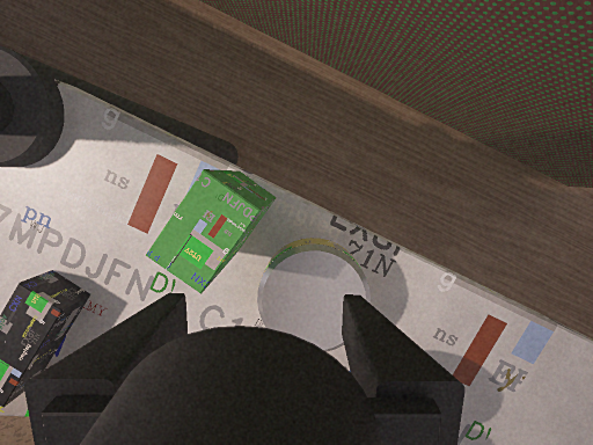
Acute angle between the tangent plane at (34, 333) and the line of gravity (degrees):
90°
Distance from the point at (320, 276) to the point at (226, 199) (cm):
10.6 cm
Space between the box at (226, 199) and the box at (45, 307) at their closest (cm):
11.3 cm
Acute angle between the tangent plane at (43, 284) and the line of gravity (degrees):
0°
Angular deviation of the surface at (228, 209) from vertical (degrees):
90°
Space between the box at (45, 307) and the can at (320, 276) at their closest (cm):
14.6 cm
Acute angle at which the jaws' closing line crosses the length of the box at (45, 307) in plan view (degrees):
57°
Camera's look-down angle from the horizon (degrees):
82°
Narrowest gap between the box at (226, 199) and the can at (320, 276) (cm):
2.5 cm
